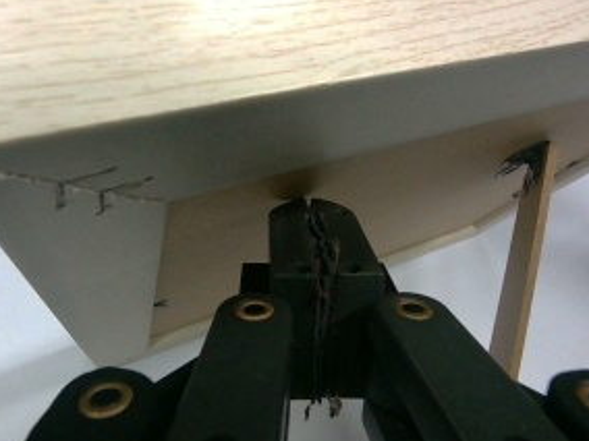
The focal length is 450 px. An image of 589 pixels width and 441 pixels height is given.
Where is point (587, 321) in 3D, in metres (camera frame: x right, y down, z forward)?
(0.175, 0.061, 0.280)

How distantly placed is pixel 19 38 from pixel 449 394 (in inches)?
3.08

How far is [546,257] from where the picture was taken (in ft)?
1.019

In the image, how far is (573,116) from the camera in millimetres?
161

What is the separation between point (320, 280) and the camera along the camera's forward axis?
81 mm

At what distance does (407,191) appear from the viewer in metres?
0.167

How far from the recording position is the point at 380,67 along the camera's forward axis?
83mm

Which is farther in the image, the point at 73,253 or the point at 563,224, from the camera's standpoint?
the point at 563,224

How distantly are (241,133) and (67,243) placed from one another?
35mm

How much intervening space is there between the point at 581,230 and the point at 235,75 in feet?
1.113

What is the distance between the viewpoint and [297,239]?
0.296 ft

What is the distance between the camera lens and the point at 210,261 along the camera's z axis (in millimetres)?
134

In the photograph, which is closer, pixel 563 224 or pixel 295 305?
pixel 295 305

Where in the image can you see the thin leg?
[525, 259]

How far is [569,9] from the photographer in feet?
0.349

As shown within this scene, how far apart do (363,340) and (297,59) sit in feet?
0.168

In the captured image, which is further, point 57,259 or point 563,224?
point 563,224

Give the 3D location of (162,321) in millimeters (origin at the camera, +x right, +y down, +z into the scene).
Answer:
(-56, 43, 186)
